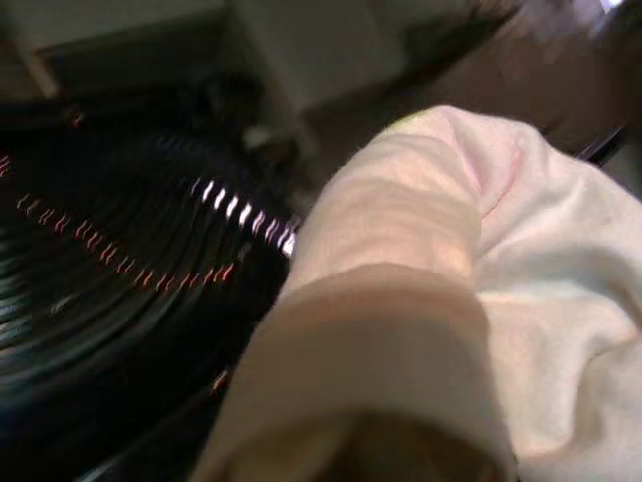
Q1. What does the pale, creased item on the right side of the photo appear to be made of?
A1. Soft fabric

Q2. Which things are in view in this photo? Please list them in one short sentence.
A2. A pale, folded item, a dark rounded object with shiny highlights, and a blurred, dim background are in view.

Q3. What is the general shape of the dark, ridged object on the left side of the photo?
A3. Rounded, with curved ridges

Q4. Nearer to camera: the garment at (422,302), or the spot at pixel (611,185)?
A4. the garment at (422,302)

